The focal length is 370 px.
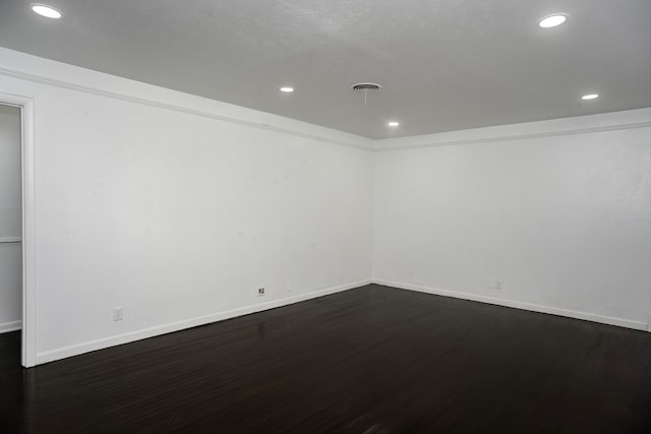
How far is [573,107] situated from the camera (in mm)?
4316

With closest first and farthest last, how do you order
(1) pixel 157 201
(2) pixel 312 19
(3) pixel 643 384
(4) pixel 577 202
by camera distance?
1. (2) pixel 312 19
2. (3) pixel 643 384
3. (1) pixel 157 201
4. (4) pixel 577 202

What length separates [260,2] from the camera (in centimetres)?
218

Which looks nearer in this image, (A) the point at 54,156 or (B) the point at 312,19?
(B) the point at 312,19

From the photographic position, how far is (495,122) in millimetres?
5156

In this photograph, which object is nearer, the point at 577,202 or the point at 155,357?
the point at 155,357

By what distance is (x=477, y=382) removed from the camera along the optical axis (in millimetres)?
2998

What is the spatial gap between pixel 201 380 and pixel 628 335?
14.9ft

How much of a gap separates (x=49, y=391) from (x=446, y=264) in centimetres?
510

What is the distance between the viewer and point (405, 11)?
2232 mm

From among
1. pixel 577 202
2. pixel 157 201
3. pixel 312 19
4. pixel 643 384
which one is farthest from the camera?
pixel 577 202

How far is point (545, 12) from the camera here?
2199mm

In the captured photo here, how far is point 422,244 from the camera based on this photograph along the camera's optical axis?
620 cm

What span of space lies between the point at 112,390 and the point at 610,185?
5628 mm

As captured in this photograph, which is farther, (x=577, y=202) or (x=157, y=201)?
(x=577, y=202)

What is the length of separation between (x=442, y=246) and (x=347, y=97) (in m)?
3.10

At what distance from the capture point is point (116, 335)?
359 centimetres

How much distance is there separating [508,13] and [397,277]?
4841 mm

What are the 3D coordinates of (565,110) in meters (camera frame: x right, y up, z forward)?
(2.85, 1.27, 4.46)

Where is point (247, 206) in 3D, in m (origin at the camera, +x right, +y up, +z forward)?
(-0.98, 0.13, 4.71)

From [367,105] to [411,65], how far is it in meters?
1.27

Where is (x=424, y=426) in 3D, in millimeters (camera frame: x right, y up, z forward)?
(631, -1333, 2383)

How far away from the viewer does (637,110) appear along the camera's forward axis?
4379 mm
